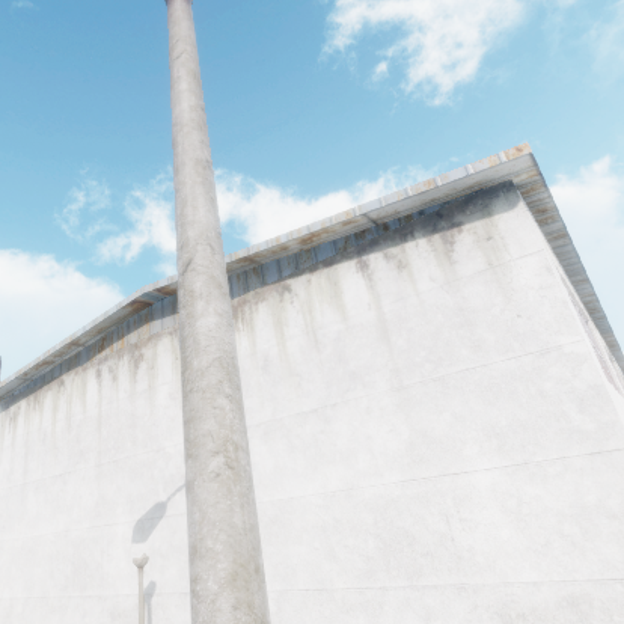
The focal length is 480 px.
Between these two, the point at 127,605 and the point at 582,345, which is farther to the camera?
the point at 127,605

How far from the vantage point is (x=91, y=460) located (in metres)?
12.1

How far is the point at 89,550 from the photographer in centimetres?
1142

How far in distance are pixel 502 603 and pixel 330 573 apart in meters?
2.53

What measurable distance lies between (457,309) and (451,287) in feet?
1.26

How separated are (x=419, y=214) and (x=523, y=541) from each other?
5.01 meters

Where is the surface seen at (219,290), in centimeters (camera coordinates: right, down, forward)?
(-65, -16, 326)

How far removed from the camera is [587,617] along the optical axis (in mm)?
6553

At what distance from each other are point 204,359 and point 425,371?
18.5 feet

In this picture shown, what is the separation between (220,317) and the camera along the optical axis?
126 inches

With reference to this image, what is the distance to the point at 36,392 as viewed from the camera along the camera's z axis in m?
14.1

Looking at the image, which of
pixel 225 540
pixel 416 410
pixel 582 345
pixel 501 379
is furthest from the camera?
pixel 416 410

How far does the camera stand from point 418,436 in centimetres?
796

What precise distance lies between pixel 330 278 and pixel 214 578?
23.2 ft

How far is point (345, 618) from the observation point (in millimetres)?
8033

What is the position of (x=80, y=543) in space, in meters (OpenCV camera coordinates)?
(-5.56, 5.47, 11.64)

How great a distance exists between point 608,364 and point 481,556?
790 centimetres

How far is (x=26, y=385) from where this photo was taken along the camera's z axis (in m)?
14.6

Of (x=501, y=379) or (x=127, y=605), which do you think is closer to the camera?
(x=501, y=379)

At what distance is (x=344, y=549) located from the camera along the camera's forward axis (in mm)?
8240

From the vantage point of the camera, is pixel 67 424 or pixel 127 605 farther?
pixel 67 424

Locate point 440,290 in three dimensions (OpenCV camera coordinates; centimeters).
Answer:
(206, -39, 819)

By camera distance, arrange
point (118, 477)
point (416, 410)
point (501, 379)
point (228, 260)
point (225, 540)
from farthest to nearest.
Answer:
point (118, 477), point (228, 260), point (416, 410), point (501, 379), point (225, 540)
